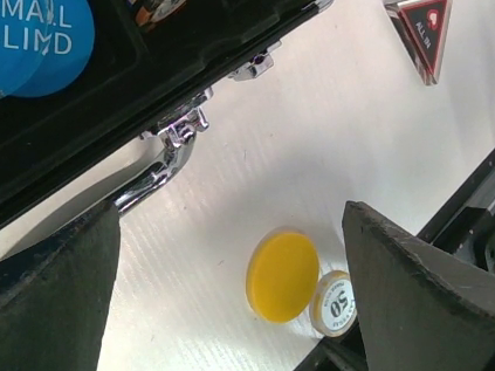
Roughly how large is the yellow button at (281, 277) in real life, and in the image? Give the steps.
Physical size ≈ 5.0 cm
Edges: (275, 322), (288, 232)
Size in pixels = √((288 - 275)² + (322 - 232)²) = 91 px
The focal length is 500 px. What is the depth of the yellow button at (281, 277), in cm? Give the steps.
Depth = focal length · physical size / size in pixels = 500 · 5.0 / 91 = 27.5 cm
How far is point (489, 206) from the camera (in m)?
0.410
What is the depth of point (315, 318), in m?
0.299
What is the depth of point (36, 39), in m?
0.174
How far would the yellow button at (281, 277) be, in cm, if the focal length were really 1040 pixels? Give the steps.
Depth = focal length · physical size / size in pixels = 1040 · 5.0 / 91 = 57.1 cm
